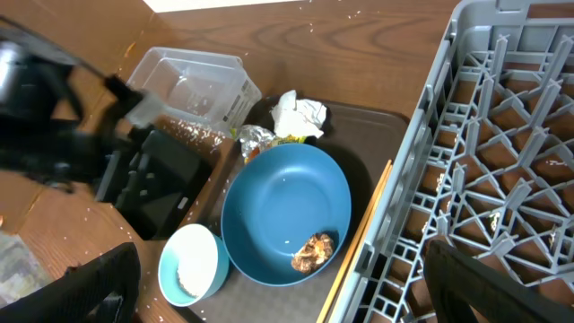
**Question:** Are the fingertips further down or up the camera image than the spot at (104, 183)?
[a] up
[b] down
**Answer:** b

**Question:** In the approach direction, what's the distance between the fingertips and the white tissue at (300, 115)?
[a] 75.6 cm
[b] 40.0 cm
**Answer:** b

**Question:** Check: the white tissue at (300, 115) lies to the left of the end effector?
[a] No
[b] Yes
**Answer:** a

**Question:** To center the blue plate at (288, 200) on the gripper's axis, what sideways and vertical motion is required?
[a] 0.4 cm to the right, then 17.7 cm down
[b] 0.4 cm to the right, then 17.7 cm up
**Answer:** a

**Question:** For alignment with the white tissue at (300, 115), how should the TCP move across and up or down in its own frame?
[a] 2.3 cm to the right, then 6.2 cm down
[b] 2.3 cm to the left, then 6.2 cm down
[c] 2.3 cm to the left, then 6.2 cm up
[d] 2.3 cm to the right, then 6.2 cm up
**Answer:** a

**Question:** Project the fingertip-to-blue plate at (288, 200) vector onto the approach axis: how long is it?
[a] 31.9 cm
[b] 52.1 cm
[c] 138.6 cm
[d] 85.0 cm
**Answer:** a

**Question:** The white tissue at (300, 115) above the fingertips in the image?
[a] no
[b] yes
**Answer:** b

